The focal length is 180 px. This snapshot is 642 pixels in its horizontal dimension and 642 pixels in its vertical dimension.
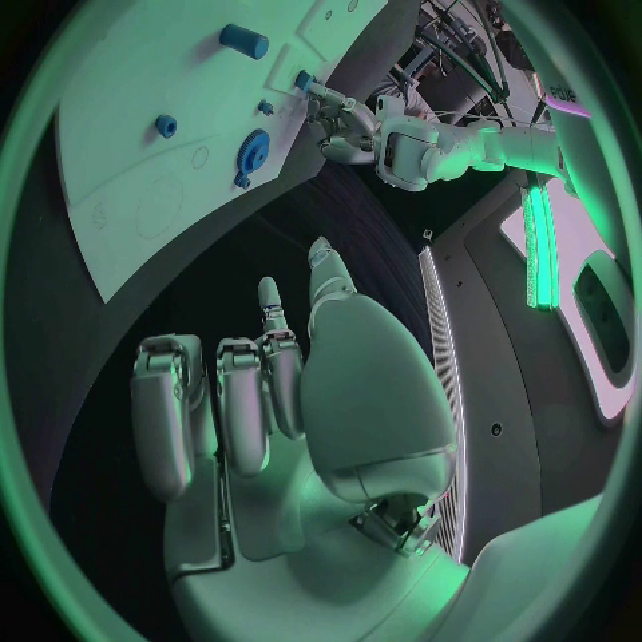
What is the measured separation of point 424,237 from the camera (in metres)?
2.58

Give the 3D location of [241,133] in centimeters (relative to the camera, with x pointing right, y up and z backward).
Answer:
(-9.6, 19.2, -17.1)

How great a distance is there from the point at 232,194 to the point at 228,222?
92mm

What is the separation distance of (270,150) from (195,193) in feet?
0.53

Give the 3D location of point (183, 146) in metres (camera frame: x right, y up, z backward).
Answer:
(-0.127, 0.134, -0.113)

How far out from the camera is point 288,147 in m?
0.31

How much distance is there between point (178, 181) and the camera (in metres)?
0.14

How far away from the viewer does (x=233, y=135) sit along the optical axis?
0.536 feet

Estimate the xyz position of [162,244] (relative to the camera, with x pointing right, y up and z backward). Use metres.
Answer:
(-0.194, 0.077, -0.171)

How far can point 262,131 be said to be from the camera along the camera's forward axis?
7.78 inches

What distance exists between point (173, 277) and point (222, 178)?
15.9 centimetres

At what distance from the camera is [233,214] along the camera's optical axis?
33.7cm

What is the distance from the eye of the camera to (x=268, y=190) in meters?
0.41

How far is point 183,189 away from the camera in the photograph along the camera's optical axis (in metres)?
0.15

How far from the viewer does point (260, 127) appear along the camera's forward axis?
19.4cm

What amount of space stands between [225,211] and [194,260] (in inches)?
3.83
